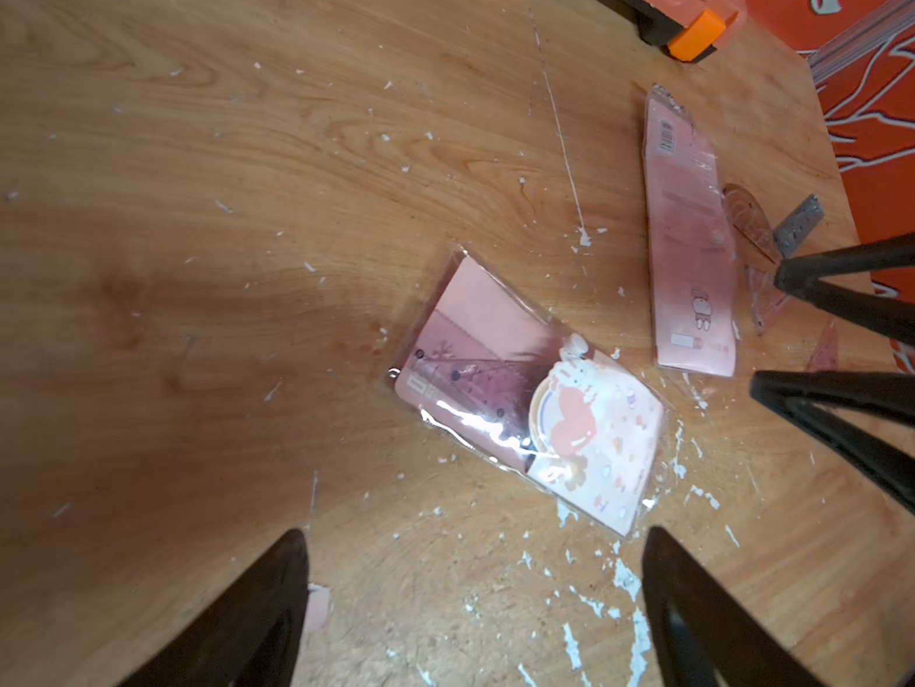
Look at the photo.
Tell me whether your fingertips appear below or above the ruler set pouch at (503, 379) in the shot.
below

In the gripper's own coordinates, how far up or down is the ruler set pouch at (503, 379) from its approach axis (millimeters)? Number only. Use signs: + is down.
+32

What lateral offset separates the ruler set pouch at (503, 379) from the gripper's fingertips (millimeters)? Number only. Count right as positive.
+17

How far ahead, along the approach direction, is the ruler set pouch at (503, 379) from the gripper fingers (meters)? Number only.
0.116

